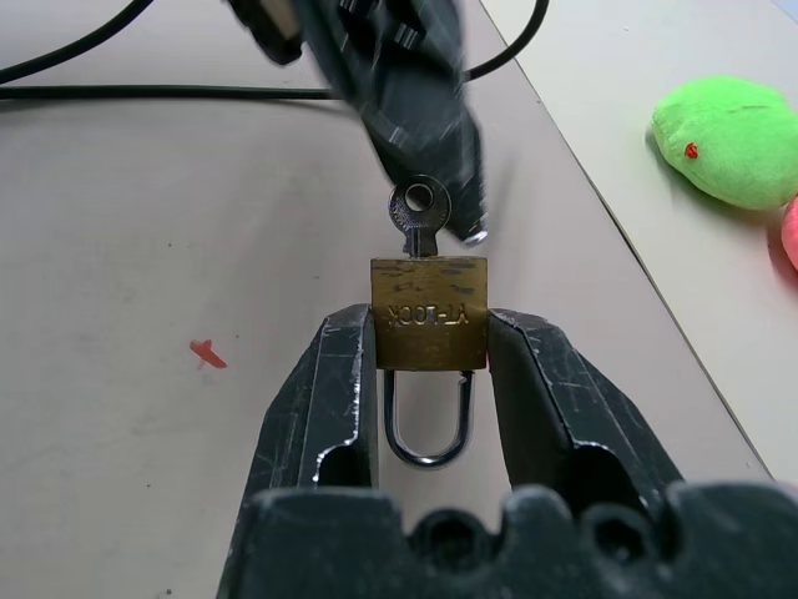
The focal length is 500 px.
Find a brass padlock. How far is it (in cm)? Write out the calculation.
Pixel: (427, 326)
Opposite edges: (428, 257), (431, 371)
Apparent size = √((431 − 428)² + (371 − 257)²) = 114 px
Physical size ≈ 2.5 cm
Distance from the camera = focal length × physical size ÷ apparent size = 500 × 2.5 ÷ 114 = 11.0 cm
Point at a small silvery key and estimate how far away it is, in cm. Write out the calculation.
Pixel: (417, 215)
Opposite edges: (390, 217), (448, 217)
Apparent size = 448 − 390 = 58 px
Physical size ≈ 1.4 cm
Distance from the camera = focal length × physical size ÷ apparent size = 500 × 1.4 ÷ 58 = 12.1 cm
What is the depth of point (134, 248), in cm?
19.9
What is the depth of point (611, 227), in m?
0.257
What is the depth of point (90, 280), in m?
0.187
